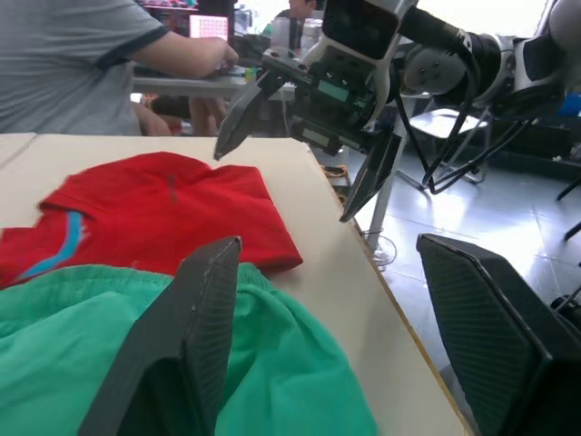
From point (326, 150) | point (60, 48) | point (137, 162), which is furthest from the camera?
point (60, 48)

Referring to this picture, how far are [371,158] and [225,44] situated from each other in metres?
0.831

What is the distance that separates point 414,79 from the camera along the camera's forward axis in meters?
0.291

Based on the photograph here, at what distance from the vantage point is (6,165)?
18.03 inches

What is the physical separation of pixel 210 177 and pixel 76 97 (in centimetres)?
58.7

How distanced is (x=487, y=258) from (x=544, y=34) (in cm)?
31.8

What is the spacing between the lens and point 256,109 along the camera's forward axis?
25.3 cm

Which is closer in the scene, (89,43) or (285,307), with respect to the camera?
(285,307)

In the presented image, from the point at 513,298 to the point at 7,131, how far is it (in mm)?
899

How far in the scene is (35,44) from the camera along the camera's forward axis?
2.356 feet

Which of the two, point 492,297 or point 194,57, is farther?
point 194,57

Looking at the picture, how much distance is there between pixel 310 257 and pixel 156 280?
0.474ft

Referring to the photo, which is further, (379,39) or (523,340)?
(379,39)

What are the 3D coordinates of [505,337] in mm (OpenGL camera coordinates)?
(37, -21, -61)

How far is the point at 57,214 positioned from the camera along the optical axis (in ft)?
1.105

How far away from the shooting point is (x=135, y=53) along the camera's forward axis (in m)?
0.832

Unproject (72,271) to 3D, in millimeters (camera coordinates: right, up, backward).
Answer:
(-142, -35, -230)

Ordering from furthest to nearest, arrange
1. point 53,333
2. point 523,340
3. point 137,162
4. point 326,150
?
point 137,162
point 326,150
point 53,333
point 523,340

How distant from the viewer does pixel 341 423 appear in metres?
0.175

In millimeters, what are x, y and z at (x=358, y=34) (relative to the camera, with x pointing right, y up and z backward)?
(41, 112, -218)

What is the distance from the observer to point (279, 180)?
0.479 meters

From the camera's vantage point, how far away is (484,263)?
0.073 meters

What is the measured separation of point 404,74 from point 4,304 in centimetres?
31.8
